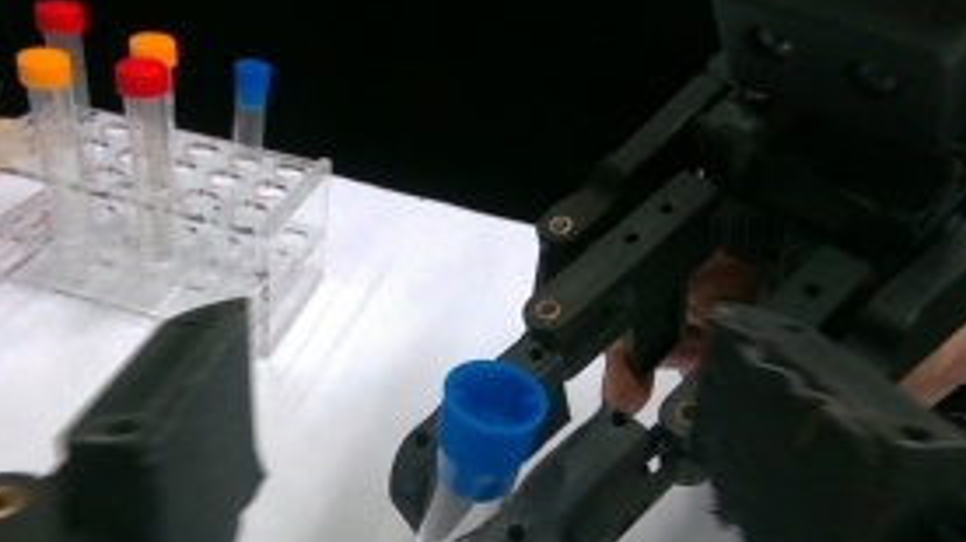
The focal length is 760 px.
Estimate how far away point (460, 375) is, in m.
0.126
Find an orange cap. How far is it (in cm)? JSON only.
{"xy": [43, 61], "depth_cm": 32.5}
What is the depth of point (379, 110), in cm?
105.2
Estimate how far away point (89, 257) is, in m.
0.381
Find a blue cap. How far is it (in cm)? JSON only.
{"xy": [495, 407], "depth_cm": 13.0}
